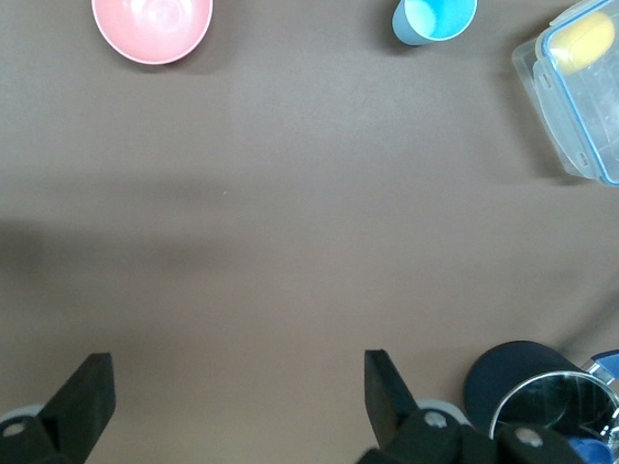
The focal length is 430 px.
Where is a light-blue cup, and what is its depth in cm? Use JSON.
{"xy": [436, 9], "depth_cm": 51.6}
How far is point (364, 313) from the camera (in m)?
0.594
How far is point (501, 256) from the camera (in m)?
0.581
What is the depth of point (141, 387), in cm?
61.2
